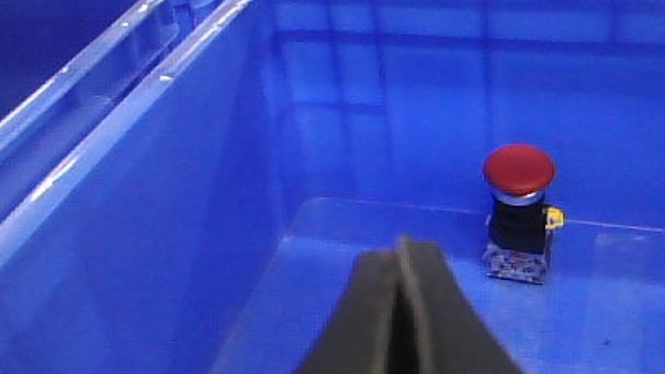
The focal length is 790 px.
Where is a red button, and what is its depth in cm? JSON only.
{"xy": [520, 170], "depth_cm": 41.6}
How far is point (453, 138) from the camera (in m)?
0.473
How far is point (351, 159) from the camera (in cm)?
50.2
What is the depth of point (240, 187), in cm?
43.8
